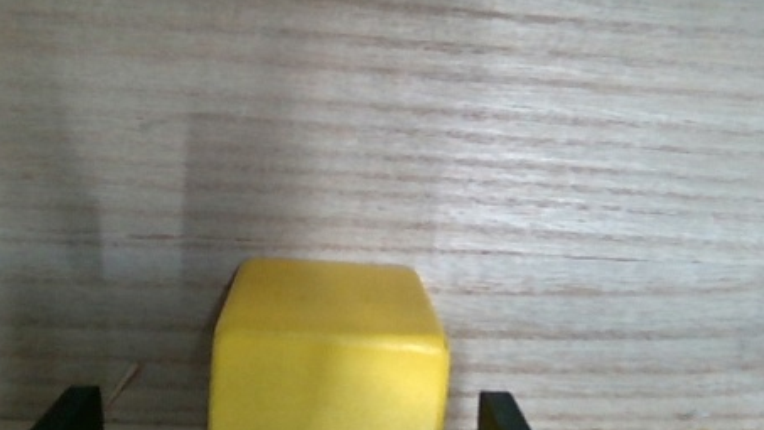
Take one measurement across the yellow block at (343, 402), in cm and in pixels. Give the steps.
Physical size ≈ 4.8 cm
Edges: (211, 396), (442, 408)
Size in pixels = √((442 - 211)² + (408 - 396)²) = 231 px
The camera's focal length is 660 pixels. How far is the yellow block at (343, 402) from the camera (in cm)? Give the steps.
Distance = focal length × physical size / size in pixels = 660 × 4.8 / 231 = 13.7 cm
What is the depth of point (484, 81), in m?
0.174
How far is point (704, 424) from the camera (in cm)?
19.4
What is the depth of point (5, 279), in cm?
17.9
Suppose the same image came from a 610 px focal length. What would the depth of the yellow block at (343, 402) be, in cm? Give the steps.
Distance = focal length × physical size / size in pixels = 610 × 4.8 / 231 = 12.7 cm
